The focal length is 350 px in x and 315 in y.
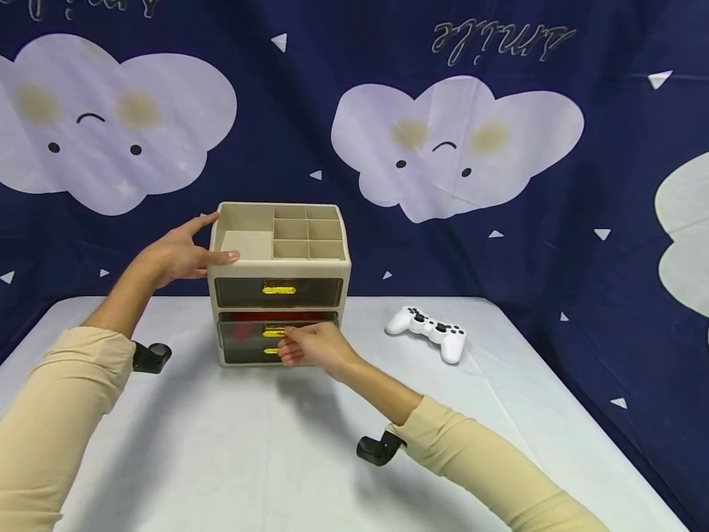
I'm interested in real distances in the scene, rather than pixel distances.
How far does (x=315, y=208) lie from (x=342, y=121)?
0.16 m

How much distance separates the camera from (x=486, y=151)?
664mm

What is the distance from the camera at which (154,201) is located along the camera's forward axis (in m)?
0.61

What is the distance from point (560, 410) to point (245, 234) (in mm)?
640

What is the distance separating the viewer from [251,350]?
581 millimetres

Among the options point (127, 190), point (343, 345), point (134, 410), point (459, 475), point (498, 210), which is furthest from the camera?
point (498, 210)

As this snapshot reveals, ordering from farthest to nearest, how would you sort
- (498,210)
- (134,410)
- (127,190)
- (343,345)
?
(498,210) > (127,190) > (134,410) > (343,345)

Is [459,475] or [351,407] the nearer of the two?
[459,475]

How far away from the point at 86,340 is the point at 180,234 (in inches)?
7.91

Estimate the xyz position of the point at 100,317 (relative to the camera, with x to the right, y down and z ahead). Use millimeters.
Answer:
(-232, 52, 291)

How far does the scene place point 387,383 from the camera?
41.5 centimetres

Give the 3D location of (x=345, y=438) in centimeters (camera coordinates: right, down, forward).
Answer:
(-1.5, 29.0, 52.9)

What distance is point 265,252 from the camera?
21.24 inches

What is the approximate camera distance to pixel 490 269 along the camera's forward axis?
81.3cm

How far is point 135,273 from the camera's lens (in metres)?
0.34

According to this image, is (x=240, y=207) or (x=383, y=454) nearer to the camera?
(x=383, y=454)

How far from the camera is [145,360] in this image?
328mm

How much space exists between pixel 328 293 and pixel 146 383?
35.7cm

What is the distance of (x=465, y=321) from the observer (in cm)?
81.5

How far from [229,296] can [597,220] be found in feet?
2.00

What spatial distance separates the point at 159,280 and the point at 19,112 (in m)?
0.42

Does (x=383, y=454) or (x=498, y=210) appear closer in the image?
(x=383, y=454)

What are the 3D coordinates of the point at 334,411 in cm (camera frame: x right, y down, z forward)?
(-3.4, 26.2, 56.6)
